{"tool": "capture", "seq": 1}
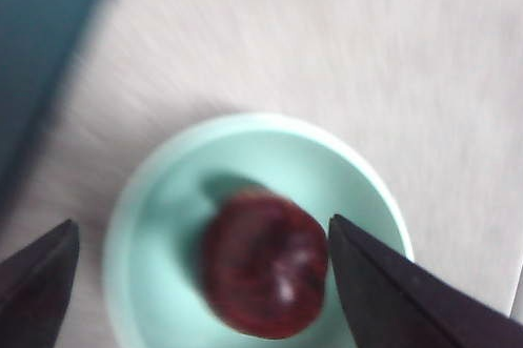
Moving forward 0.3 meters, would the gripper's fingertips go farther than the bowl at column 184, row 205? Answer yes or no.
yes
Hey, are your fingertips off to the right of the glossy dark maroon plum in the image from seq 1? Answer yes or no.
no
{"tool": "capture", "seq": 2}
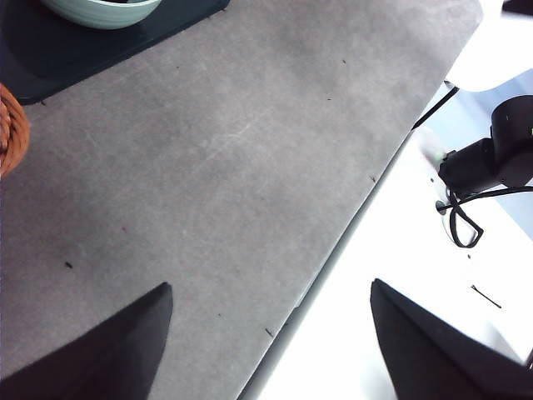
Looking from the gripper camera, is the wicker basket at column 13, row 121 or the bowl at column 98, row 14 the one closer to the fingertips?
wicker basket
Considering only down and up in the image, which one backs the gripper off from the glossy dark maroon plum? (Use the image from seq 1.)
up
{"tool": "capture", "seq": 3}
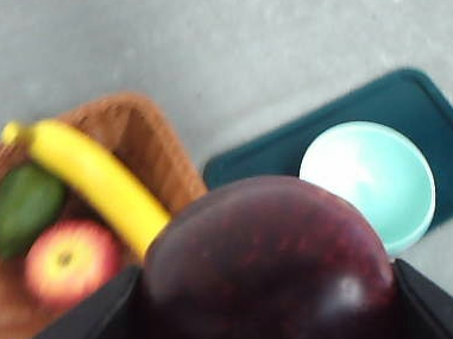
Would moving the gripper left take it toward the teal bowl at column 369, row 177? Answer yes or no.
no
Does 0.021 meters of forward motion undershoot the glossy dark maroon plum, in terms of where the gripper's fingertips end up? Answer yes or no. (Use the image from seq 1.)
yes
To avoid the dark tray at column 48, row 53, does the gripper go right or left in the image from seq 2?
right
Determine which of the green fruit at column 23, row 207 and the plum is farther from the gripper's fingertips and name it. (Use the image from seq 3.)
green fruit
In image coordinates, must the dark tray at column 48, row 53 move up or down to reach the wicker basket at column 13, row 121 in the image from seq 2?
down
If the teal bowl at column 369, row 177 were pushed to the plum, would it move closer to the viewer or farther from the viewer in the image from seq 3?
closer
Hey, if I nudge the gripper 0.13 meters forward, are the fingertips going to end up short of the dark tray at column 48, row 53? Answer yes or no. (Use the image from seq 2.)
yes
